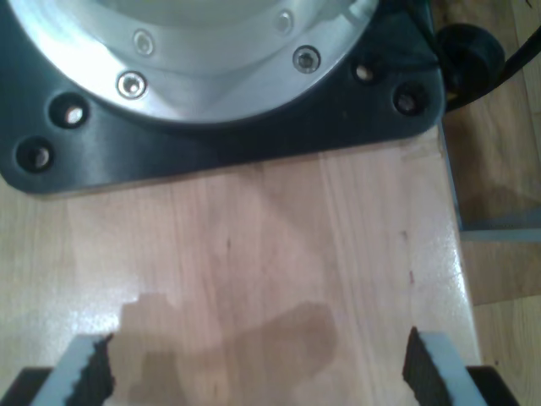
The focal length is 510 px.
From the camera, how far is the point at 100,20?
105 millimetres

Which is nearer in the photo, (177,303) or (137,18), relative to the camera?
(137,18)

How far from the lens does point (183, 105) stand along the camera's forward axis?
150 millimetres

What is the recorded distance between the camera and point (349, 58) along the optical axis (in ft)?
0.523

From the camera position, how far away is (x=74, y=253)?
0.554 feet

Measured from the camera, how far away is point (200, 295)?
0.171m

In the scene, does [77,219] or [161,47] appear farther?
[77,219]

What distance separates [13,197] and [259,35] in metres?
0.105

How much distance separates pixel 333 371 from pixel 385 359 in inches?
0.71

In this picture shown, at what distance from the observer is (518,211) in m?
0.990

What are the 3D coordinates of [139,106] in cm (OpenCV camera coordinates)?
(-3.9, -3.0, 15.4)

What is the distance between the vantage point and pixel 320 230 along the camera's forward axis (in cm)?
17.4

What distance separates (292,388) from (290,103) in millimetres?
93

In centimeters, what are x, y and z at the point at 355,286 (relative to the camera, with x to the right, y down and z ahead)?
(2.8, 2.7, 17.3)

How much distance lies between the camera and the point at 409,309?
0.571 ft

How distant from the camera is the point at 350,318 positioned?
0.173 m

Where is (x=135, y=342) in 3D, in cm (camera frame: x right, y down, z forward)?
(-4.4, 4.4, 16.9)

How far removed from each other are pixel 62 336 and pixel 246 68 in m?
0.105

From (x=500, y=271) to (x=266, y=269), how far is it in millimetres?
904

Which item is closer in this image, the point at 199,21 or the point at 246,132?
the point at 199,21

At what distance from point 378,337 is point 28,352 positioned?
0.374 feet
